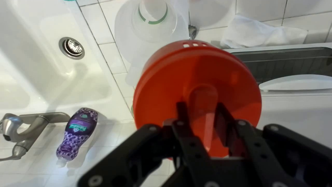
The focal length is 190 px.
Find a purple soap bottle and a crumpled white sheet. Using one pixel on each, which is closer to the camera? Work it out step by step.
Purple soap bottle: at (77, 134), depth ≈ 69.8 cm
Crumpled white sheet: at (259, 33), depth ≈ 48.6 cm
Depths: 48.6 < 69.8
Closer to the camera: crumpled white sheet
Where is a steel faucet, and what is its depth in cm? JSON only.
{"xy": [37, 126], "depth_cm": 81.3}
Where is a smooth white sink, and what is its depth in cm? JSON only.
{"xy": [88, 85], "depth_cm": 86.6}
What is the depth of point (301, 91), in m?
0.363
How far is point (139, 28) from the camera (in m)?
0.410
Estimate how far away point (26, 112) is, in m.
0.863
